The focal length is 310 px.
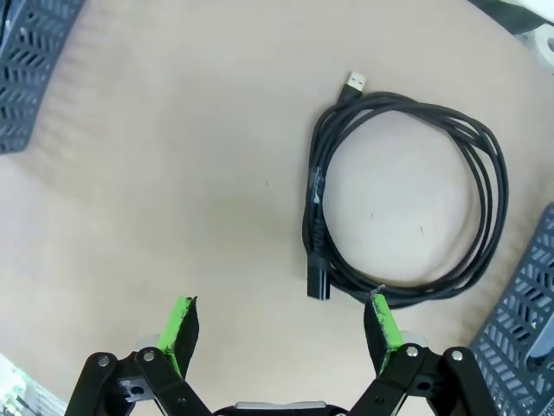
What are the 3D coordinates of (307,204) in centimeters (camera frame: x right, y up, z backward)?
(2.2, 0.7, -22.0)

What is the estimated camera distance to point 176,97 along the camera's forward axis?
0.728ft

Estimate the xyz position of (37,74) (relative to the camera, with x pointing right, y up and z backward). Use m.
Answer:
(-0.215, 0.125, -0.200)

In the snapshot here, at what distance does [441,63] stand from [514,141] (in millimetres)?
96

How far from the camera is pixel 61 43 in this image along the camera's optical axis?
21.0 cm

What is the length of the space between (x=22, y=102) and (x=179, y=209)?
0.182 m

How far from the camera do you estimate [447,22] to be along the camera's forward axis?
198 mm

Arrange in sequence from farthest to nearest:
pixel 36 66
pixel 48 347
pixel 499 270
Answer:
pixel 48 347
pixel 499 270
pixel 36 66

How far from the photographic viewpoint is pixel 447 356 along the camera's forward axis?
84mm

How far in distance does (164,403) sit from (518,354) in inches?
10.20

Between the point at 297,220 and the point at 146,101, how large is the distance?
0.152 metres

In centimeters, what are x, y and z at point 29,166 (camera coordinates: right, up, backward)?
(-24.4, 4.7, -23.7)

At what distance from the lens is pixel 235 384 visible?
0.267m

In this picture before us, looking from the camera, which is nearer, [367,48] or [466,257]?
[367,48]

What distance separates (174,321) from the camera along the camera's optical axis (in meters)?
0.114

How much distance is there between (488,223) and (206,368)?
0.929 ft

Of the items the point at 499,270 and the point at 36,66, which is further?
the point at 499,270

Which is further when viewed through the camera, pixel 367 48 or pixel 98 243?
pixel 98 243

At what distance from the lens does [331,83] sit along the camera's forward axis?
0.215m

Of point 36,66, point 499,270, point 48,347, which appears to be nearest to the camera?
point 36,66

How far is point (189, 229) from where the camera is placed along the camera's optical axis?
240 mm

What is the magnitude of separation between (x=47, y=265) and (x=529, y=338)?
1.464 ft

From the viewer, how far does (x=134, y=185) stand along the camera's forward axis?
236 mm
